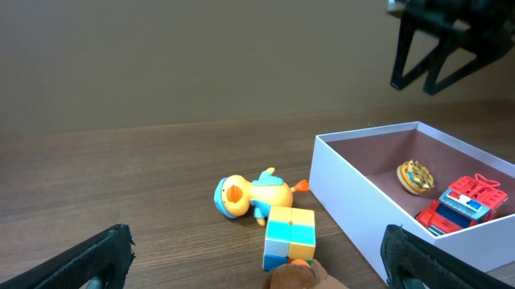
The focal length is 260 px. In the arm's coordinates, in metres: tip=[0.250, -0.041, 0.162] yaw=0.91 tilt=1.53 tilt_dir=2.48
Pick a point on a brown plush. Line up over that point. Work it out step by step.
Brown plush: at (292, 276)
Going straight down, the gripper lands: below the image
Error right in the image ≈ 0.030 m
Error up in the image ≈ 0.065 m
Image right, in the arm's axes = (cos(yaw), sin(yaw)) = (cos(0.91), sin(0.91)) = (0.614, 0.790)
Image up, in the arm's axes = (-sin(yaw), cos(yaw)) = (-0.790, 0.614)
Move = error right · image right + error up · image up = 0.030 · (0.614, 0.790) + 0.065 · (-0.790, 0.614) = (-0.033, 0.064) m
Goal = tip + move = (0.250, -0.041) + (-0.033, 0.064) = (0.217, 0.023) m
Length of the move = √((-0.033)² + 0.064²) = 0.072 m
Already lined up (within 0.02 m)? 0.072 ≥ 0.02, so no
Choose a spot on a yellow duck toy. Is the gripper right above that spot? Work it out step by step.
Yellow duck toy: at (265, 193)
Going straight down, the gripper lands: below the image
Error right in the image ≈ 0.013 m
Error up in the image ≈ 0.192 m
Image right, in the arm's axes = (cos(yaw), sin(yaw)) = (cos(0.91), sin(0.91)) = (0.614, 0.790)
Image up, in the arm's axes = (-sin(yaw), cos(yaw)) = (-0.790, 0.614)
Move = error right · image right + error up · image up = 0.013 · (0.614, 0.790) + 0.192 · (-0.790, 0.614) = (-0.144, 0.128) m
Goal = tip + move = (0.250, -0.041) + (-0.144, 0.128) = (0.106, 0.087) m
Length of the move = √((-0.144)² + 0.128²) = 0.193 m
Lined up (within 0.02 m)? 0.193 ≥ 0.02, so no
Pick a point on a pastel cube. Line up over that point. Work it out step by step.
Pastel cube: at (302, 216)
Going straight down, the gripper lands: below the image
Error right in the image ≈ 0.051 m
Error up in the image ≈ 0.146 m
Image right, in the arm's axes = (cos(yaw), sin(yaw)) = (cos(0.91), sin(0.91)) = (0.614, 0.790)
Image up, in the arm's axes = (-sin(yaw), cos(yaw)) = (-0.790, 0.614)
Move = error right · image right + error up · image up = 0.051 · (0.614, 0.790) + 0.146 · (-0.790, 0.614) = (-0.084, 0.130) m
Goal = tip + move = (0.250, -0.041) + (-0.084, 0.130) = (0.166, 0.089) m
Length of the move = √((-0.084)² + 0.130²) = 0.155 m
Already lined up (within 0.02 m)? 0.155 ≥ 0.02, so no
